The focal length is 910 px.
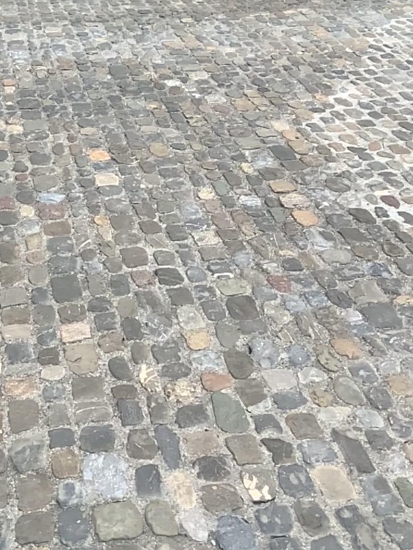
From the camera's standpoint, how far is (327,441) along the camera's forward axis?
91.1 inches

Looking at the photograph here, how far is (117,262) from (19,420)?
2.75 feet

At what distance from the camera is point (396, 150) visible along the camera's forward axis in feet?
12.8

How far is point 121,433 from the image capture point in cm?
232

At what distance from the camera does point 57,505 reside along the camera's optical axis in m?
2.10

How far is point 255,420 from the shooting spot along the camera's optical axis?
238 centimetres

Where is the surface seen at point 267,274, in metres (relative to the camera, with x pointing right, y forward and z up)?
(0.20, 3.00, 0.00)

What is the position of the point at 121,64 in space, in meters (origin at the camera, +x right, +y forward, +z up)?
(-0.46, 4.86, 1.14)

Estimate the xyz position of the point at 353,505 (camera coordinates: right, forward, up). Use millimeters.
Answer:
(330, 2133, -516)

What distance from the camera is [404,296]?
114 inches

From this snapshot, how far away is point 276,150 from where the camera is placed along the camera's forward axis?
12.7ft

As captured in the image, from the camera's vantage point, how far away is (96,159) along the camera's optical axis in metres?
3.77

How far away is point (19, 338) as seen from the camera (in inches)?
105
